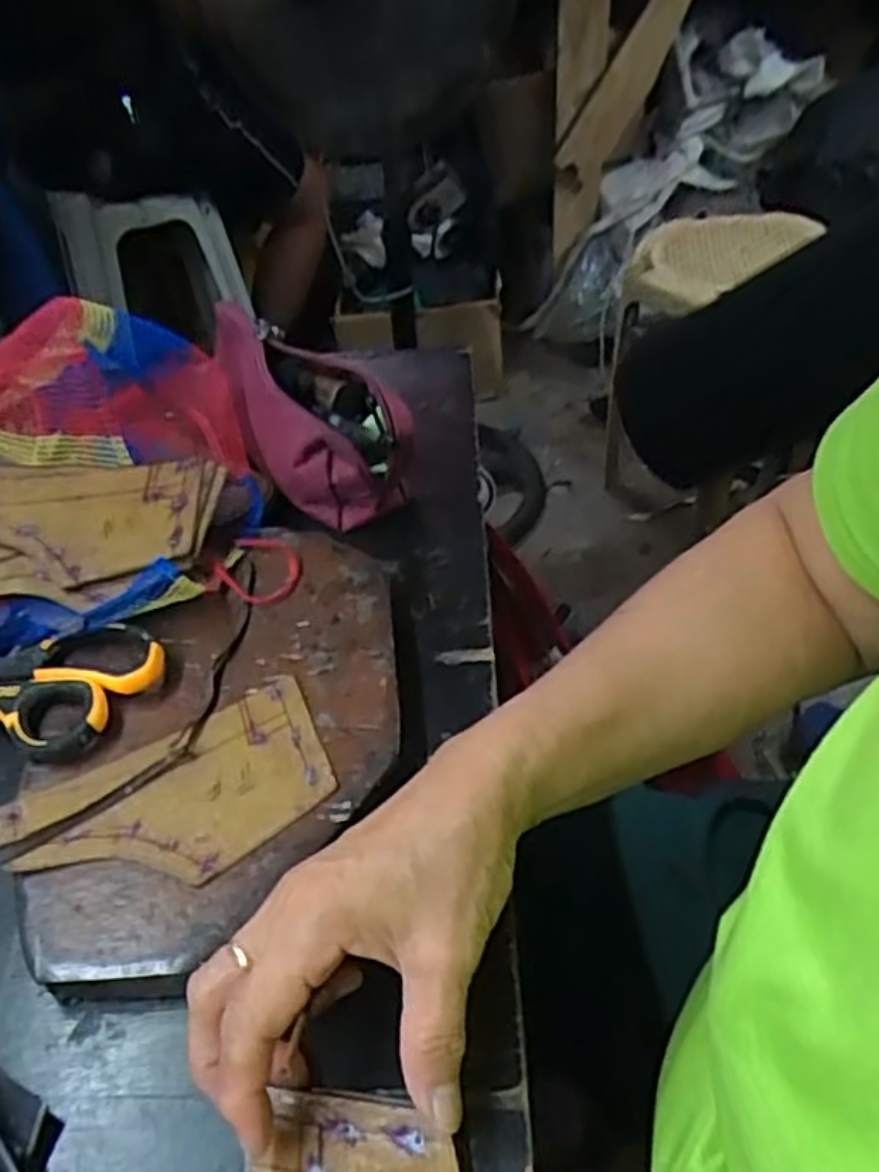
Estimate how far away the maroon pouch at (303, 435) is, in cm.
59.8
